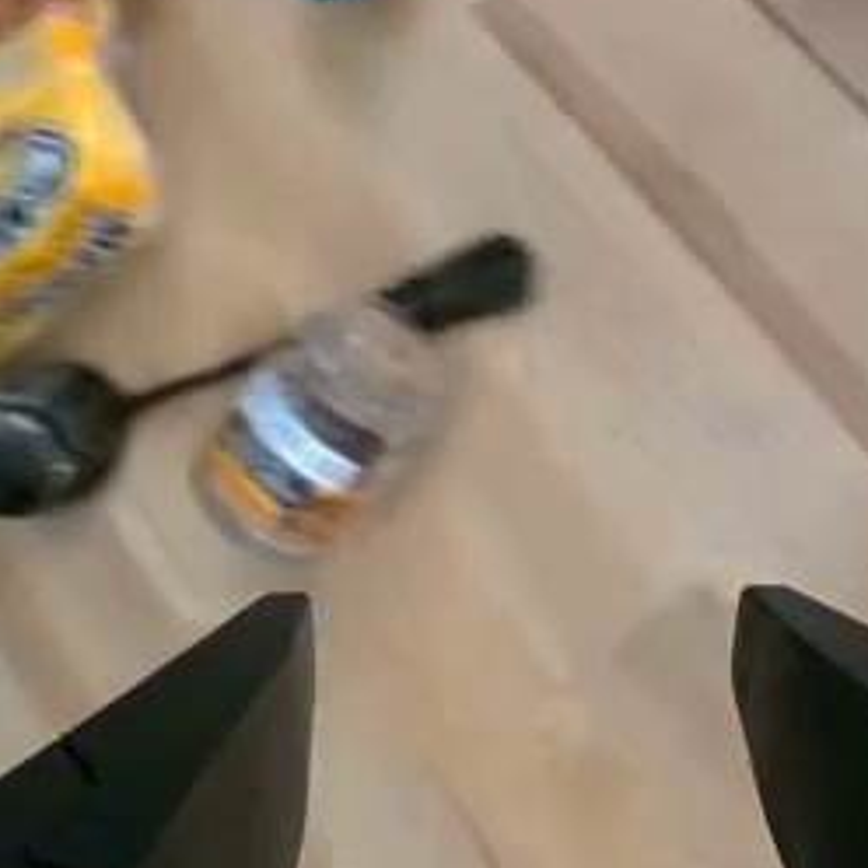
[request] Give me the longest visible dimension of the small jar.
[reply] 2.5 inches
[request] Would a 0.7 inches slot accommodate the small jar widthwise? Write 1 for yes and 0 for no.
[reply] 0
